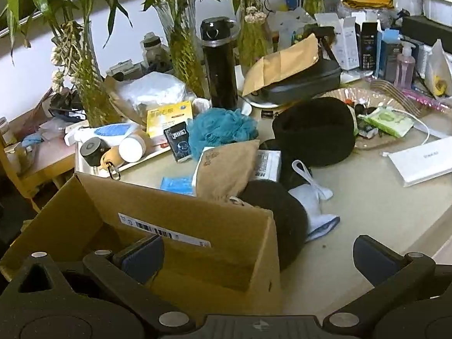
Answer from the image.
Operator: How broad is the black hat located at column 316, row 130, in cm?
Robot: 14.3 cm
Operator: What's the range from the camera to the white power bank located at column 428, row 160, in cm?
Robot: 46.9 cm
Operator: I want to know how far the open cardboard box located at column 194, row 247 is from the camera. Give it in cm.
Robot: 29.3 cm
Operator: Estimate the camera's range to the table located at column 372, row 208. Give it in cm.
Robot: 44.2 cm
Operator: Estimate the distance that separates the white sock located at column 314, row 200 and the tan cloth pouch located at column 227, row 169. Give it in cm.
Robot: 13.8 cm
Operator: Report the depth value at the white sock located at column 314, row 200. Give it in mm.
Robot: 430 mm
